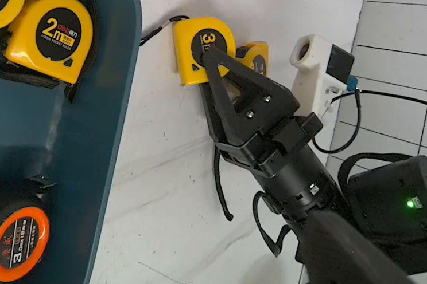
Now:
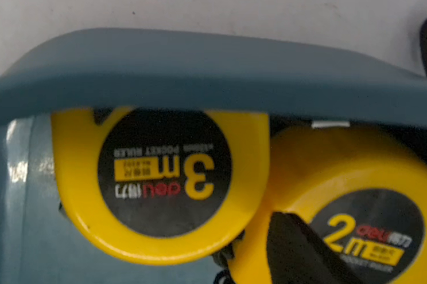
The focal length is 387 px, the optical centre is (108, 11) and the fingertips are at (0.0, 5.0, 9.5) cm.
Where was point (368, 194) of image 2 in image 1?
[62, 10]
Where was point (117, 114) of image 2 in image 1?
out of view
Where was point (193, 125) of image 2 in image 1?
out of view
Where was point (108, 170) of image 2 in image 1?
out of view
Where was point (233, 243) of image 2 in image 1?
[8, 27]
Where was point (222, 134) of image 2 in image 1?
out of view
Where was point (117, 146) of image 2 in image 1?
out of view
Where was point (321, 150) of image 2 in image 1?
out of view
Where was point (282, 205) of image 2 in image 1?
[29, 11]
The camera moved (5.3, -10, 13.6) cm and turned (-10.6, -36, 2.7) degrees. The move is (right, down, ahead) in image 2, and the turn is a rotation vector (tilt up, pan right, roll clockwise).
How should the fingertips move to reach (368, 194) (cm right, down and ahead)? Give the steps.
Match in image 1: (62, 10)
Lens distortion: small
Corrected for the turn = (62, 10) rotated by (10.6, 36, -2.7) degrees = (325, -74)
Parallax in y = -74 - 194 = -268 px
Pixels from centre = -74 - 11 = -85 px
Depth = (focal length * move down - pixels from centre * move ahead) / parallax = (387 * (-10) - (-85) * 13.6) / (-268) = (-3870 - (-1156)) / (-268) = -2714 / (-268) = 10.1 cm
Right of the camera ~ 6.8 cm
Down from the camera ~ 4.5 cm
Offset = (right, down, depth) - fingertips = (6.8, 4.5, 10.1) - (0.0, 5.0, 9.5) = (6.8, -0.5, 0.6) cm
Between the fingers? no
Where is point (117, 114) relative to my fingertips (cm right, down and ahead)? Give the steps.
Match in image 1: out of view, so can't triangulate
Depth by eye ~ 9.4 cm
Right of the camera ~ 0.2 cm
Down from the camera ~ 2.3 cm
Offset = (right, down, depth) - fingertips = (0.2, 2.3, 9.4) - (0.0, 5.0, 9.5) = (0.2, -2.7, -0.1) cm
Between the fingers? no
